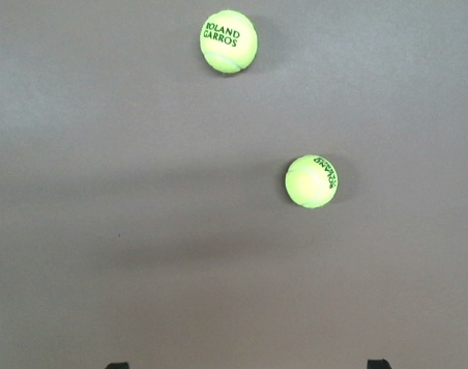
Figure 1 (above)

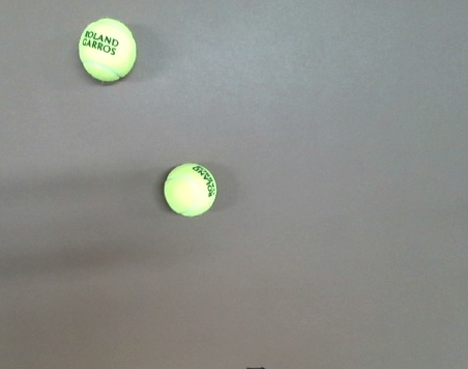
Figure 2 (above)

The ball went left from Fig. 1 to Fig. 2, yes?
yes
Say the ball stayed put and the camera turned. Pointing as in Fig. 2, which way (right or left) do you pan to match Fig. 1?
left
